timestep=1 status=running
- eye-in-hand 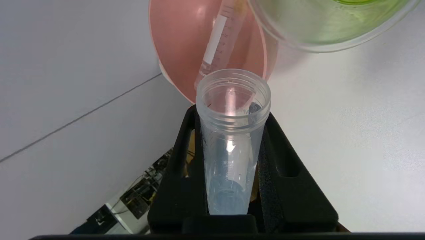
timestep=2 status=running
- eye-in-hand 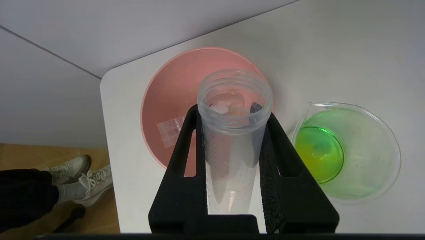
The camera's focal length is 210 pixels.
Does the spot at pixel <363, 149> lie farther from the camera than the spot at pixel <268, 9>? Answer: nope
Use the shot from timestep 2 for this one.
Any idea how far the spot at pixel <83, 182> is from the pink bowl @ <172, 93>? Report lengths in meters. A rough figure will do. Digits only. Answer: 0.87
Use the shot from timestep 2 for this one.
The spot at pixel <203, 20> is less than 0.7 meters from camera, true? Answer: yep
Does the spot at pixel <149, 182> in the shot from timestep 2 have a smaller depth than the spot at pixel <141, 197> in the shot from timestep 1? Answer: yep
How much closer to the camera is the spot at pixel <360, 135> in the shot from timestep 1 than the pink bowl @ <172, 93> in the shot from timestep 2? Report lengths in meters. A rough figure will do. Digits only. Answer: 0.05
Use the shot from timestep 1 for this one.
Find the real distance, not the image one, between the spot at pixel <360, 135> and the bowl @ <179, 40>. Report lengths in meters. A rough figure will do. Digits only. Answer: 0.24
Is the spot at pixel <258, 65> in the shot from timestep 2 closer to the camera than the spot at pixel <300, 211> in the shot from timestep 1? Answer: nope
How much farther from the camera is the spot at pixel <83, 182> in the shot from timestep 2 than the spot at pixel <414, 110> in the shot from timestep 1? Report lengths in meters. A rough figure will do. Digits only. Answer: 0.74
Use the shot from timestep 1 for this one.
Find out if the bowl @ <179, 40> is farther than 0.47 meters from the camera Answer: nope
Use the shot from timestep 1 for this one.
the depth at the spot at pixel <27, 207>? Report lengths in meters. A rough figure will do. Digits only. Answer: 0.35
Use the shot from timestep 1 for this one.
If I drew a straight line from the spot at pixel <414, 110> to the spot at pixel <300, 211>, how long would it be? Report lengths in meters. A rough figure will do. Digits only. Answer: 0.20
